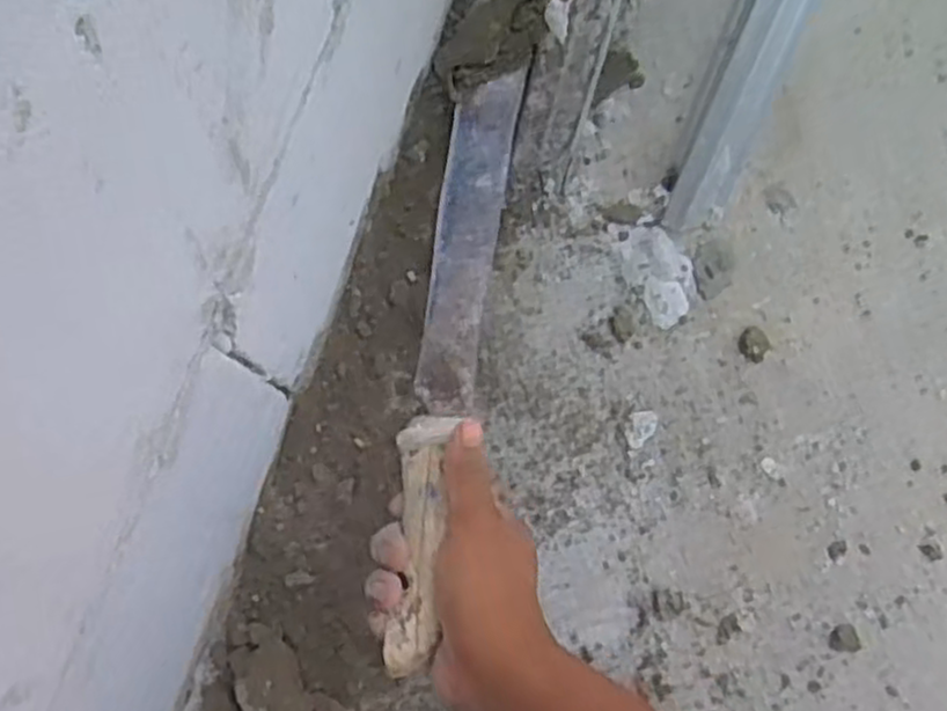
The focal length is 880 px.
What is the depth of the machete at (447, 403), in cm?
50.3
